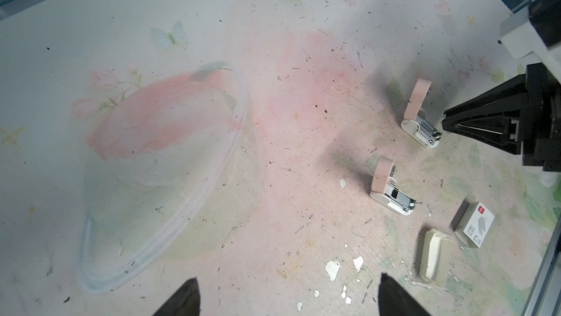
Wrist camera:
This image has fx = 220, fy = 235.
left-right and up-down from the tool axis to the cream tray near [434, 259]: right: 19.8 cm; down: 16.1 cm
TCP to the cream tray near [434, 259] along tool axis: 14.6 cm
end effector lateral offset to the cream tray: right: 19.8 cm
